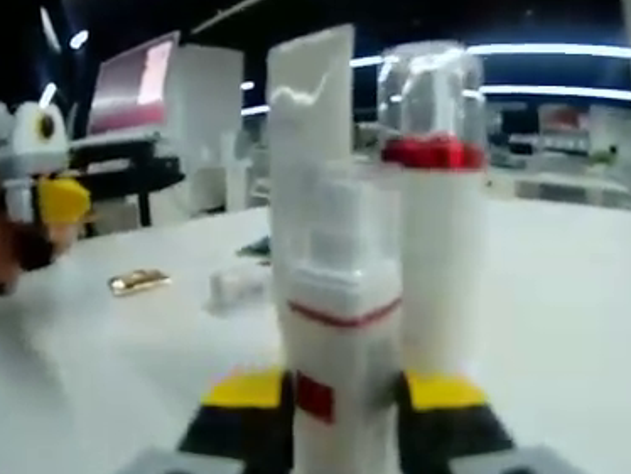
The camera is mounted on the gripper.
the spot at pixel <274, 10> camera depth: 380.5cm.
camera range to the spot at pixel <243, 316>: 28.6cm.
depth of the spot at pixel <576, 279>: 30.5cm.
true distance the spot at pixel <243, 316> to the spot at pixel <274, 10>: 459.5cm.
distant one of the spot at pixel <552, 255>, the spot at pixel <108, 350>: The spot at pixel <552, 255>.
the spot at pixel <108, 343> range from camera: 22.8cm.
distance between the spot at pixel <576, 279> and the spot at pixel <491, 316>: 14.8cm.
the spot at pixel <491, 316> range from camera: 25.6cm.
